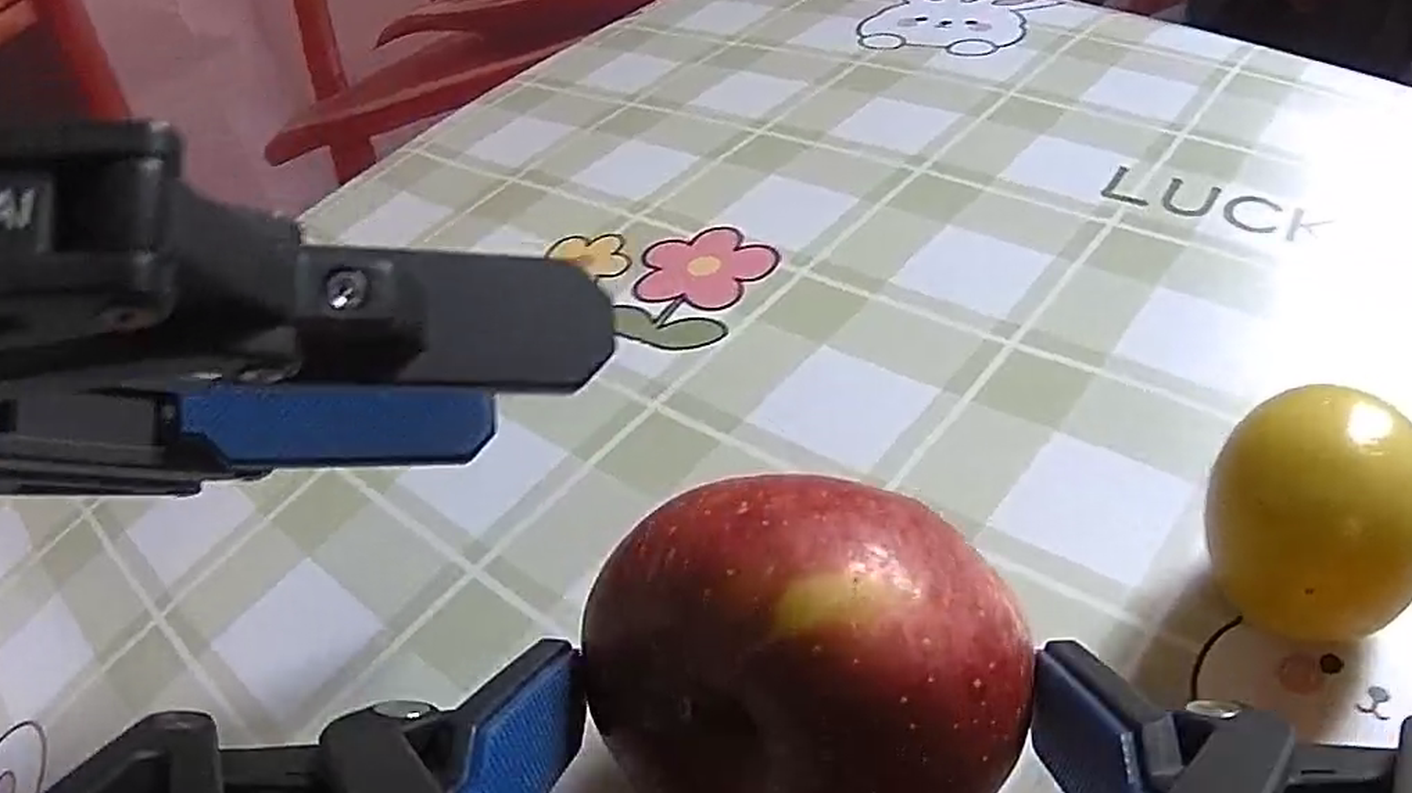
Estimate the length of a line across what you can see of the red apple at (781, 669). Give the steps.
Actual size ~ 5.6 cm
Edge pixels: (586, 669), (1034, 669)
Size in the image = 1034 - 586 = 448 px
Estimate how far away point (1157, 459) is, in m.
0.21
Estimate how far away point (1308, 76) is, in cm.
33.9
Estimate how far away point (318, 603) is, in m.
0.22
